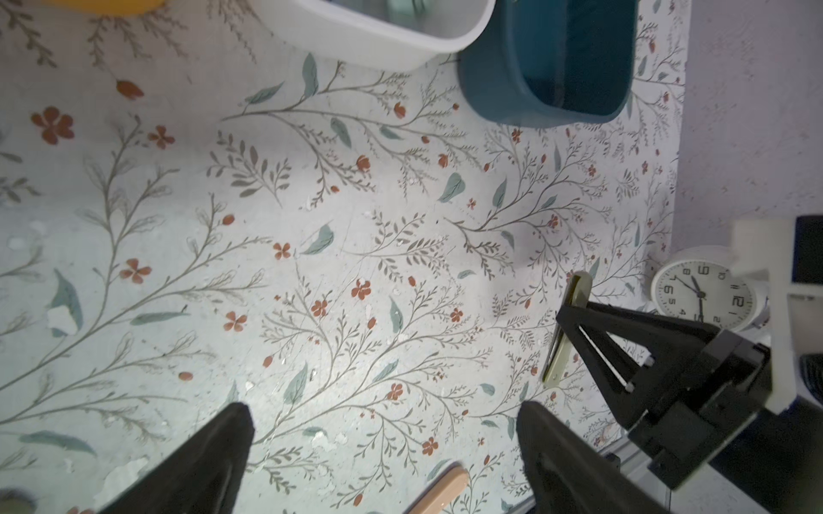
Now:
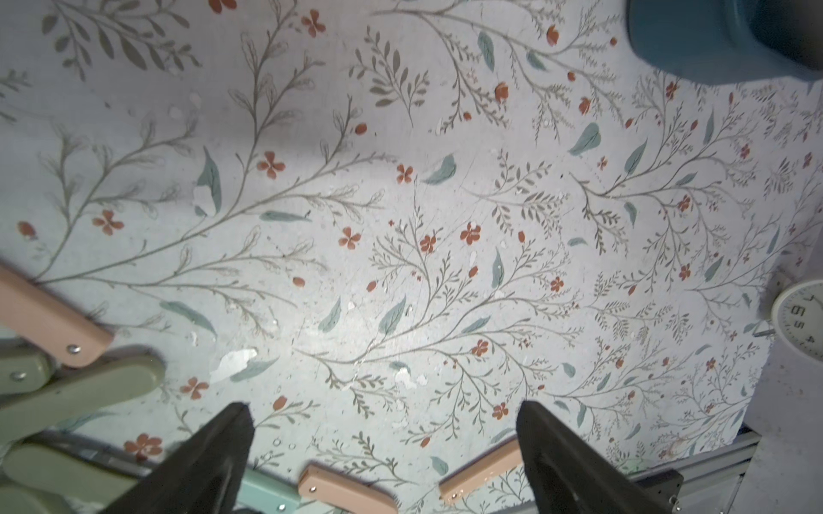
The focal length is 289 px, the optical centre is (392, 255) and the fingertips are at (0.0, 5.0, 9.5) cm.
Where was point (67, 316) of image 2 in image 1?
out of view
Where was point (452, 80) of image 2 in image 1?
[312, 161]
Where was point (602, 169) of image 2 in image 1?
[472, 208]
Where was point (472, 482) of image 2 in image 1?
out of view
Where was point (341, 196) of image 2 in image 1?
[219, 284]
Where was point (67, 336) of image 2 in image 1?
out of view
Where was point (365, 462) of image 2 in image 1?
out of view
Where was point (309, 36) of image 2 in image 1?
[158, 149]
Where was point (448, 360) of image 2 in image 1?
[364, 411]
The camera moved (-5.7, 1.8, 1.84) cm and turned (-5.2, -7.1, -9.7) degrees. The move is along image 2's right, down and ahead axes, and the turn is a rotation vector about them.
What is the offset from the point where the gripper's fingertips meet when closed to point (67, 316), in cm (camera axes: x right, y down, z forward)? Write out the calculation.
Same point in image 1: out of view, so can't triangulate
Depth by eye ≈ 15.2 cm
Right of the camera ≈ -17.1 cm
Down from the camera ≈ 3.0 cm
Offset = (right, down, depth) - fingertips = (-17.1, 3.0, 15.2) - (0.0, 5.0, 9.5) = (-17.1, -2.0, 5.7) cm
Between the fingers? no
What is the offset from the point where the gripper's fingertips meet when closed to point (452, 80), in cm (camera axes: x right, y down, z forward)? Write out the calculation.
Same point in image 1: (312, 161)
Lens distortion: small
With the camera's turn undone = (312, 161) rotated by (5.2, 7.1, 9.7) degrees = (366, 124)
Disparity in x = 366 - 452 = -86 px
Pixels from centre = 366 - 392 = -26 px
Depth = (focal length · move right - pixels from centre · move ahead) / disparity = (289 · (-5.7) - (-26) · 1.84) / (-86) = (-1647.3 - (-47.84)) / (-86) = -1599.46 / (-86) = 18.6 cm
Right of the camera ≈ 3.9 cm
Down from the camera ≈ -10.6 cm
Offset = (right, down, depth) - fingertips = (3.9, -10.6, 18.6) - (0.0, 5.0, 9.5) = (3.9, -15.6, 9.1) cm
Between the fingers? no
